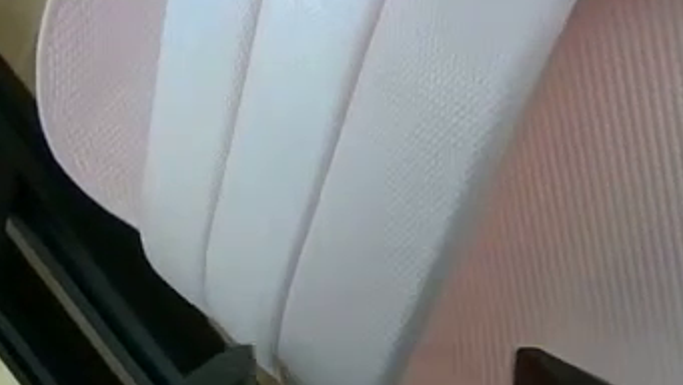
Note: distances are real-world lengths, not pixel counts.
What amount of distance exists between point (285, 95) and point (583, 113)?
0.066 meters

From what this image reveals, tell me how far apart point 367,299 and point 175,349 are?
0.363 feet

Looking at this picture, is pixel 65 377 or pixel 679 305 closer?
pixel 679 305

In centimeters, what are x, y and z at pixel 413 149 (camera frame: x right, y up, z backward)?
(1.0, 0.6, -9.2)

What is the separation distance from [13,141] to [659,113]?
0.555ft

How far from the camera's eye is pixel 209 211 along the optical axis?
12.0cm

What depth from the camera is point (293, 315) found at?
0.356ft

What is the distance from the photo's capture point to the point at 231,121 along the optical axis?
0.370ft

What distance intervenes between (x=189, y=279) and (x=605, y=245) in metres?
0.088

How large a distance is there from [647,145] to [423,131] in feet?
0.209

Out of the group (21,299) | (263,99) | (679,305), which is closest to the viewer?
(263,99)

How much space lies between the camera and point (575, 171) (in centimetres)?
13.8

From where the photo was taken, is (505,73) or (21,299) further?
(21,299)

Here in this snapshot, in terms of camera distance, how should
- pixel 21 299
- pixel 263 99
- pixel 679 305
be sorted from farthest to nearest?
pixel 21 299 > pixel 679 305 > pixel 263 99

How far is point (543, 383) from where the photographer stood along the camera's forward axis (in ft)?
0.294

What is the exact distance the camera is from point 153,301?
19.5cm

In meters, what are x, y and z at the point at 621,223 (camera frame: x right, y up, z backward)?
(0.059, -0.007, -0.137)

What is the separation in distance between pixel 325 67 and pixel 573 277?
0.080 meters

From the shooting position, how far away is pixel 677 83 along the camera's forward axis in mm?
126

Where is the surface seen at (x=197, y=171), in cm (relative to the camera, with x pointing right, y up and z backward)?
(-2.7, 0.4, -12.0)

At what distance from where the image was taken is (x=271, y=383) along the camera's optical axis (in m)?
0.194

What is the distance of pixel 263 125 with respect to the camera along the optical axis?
0.355 feet

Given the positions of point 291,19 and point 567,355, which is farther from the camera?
point 567,355
